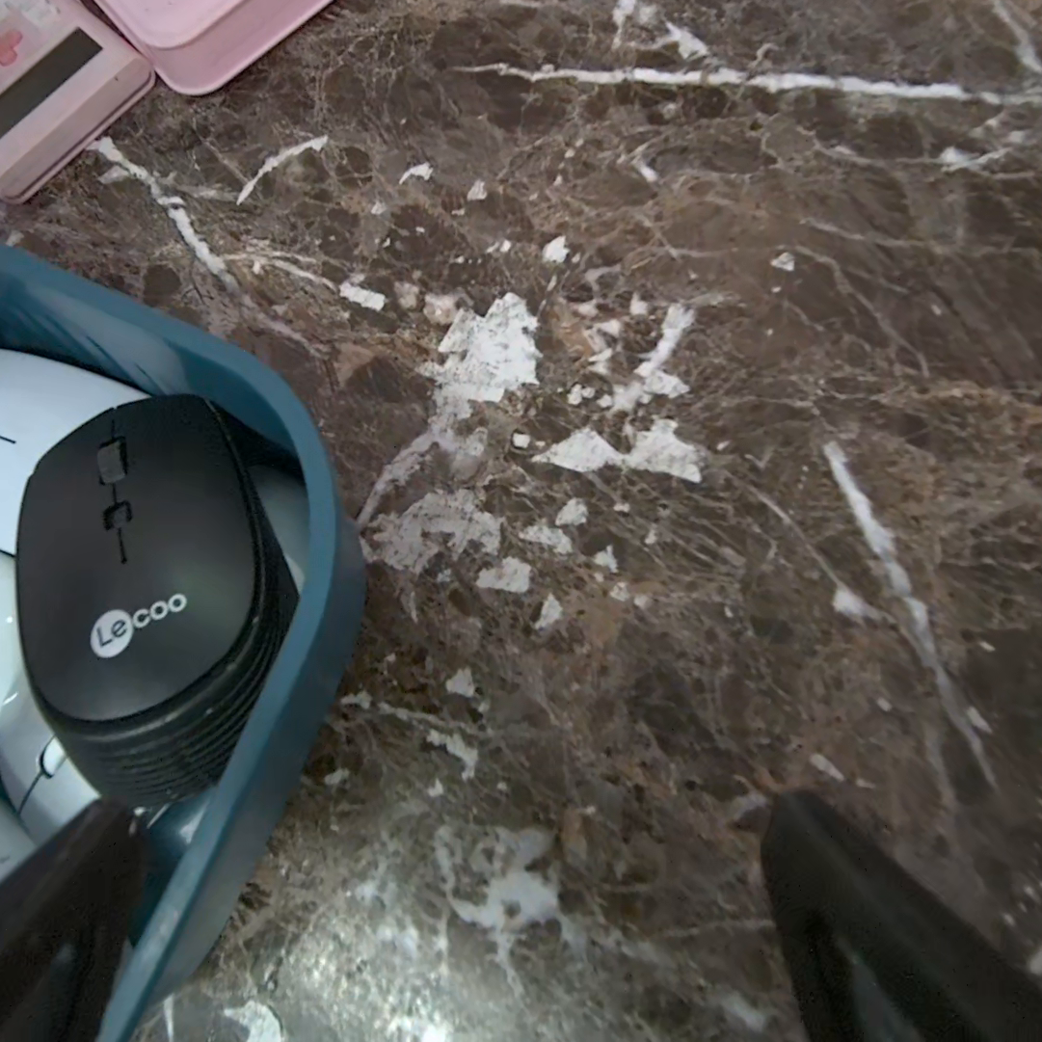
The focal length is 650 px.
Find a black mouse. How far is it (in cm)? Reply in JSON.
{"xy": [152, 577], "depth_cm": 14.5}
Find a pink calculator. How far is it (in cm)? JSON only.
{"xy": [4, 60], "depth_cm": 27.4}
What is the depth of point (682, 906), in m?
0.16
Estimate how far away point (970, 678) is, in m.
0.16
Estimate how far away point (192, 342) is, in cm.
15.1
